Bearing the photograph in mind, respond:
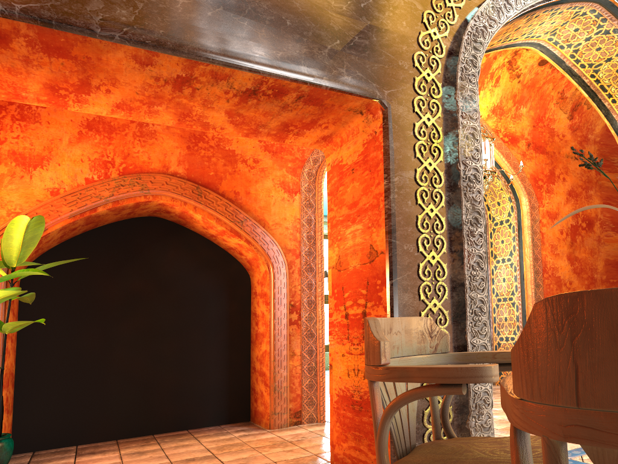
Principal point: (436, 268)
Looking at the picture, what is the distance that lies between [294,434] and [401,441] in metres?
4.17

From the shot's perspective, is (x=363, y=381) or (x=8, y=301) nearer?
(x=363, y=381)

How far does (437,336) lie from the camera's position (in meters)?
2.24

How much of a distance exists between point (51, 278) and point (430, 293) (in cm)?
470

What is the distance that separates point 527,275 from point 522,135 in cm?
242

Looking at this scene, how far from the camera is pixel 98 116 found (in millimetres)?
5429

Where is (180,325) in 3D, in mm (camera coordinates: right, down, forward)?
(-3121, 699, 6371)

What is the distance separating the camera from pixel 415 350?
2.18m

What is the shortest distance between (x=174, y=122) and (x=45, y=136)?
7.84ft

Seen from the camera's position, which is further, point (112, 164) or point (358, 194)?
point (112, 164)

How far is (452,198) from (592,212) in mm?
6524

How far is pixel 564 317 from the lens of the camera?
29.3 inches

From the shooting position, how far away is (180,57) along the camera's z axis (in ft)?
9.62

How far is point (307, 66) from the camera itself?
131 inches

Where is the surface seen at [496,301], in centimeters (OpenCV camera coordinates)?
(116, 58, 921)

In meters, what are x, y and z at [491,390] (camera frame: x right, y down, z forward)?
(0.44, 0.89, 3.75)

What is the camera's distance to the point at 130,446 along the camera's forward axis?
18.0 feet

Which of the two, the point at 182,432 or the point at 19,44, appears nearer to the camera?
the point at 19,44

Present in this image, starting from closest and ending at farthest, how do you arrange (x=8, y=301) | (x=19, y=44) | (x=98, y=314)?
(x=19, y=44), (x=8, y=301), (x=98, y=314)

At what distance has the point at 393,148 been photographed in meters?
3.63

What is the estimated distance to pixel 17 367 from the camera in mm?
5474

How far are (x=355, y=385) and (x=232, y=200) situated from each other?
131 inches

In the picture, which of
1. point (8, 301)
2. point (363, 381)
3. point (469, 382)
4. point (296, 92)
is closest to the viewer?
point (469, 382)
